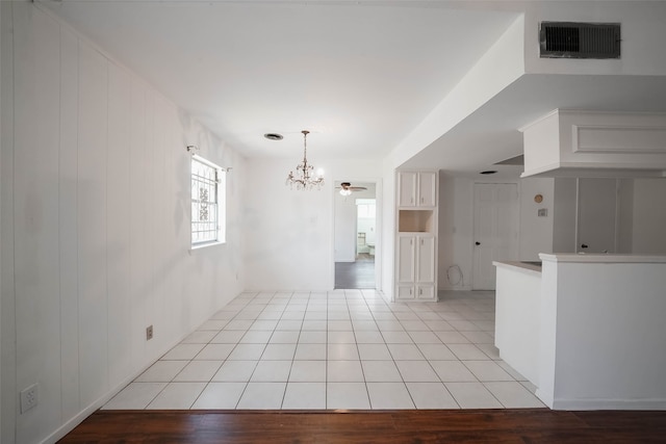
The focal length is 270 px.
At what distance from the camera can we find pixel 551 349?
2000 mm

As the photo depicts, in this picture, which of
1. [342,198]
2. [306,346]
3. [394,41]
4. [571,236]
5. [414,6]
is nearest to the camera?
[414,6]

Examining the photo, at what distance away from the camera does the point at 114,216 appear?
79.9 inches

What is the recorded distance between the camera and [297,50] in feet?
5.95

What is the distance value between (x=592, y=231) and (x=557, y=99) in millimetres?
4024

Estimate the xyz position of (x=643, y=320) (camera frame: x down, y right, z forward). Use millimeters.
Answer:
(708, 2224, 1957)

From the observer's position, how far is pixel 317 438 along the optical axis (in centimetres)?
167

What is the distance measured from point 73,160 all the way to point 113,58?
0.84m

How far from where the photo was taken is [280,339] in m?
3.08

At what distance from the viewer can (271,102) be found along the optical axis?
263 cm

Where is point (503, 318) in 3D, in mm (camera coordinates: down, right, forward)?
(947, 1665, 2676)

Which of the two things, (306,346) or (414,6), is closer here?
(414,6)

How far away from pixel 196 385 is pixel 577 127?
11.4 ft

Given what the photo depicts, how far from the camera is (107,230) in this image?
1961 mm

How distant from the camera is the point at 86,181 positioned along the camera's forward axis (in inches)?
70.4

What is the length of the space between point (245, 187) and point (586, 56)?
4759mm

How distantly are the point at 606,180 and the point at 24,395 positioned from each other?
701 centimetres

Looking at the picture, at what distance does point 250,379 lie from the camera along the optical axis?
229cm

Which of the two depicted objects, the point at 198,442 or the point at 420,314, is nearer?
the point at 198,442

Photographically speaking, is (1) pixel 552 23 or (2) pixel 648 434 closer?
(1) pixel 552 23

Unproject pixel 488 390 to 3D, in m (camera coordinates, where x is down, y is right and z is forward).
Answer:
(1.34, 1.24, 2.18)

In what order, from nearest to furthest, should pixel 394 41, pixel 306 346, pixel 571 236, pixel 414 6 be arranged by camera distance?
pixel 414 6 → pixel 394 41 → pixel 306 346 → pixel 571 236

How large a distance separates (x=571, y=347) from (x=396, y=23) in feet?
8.15
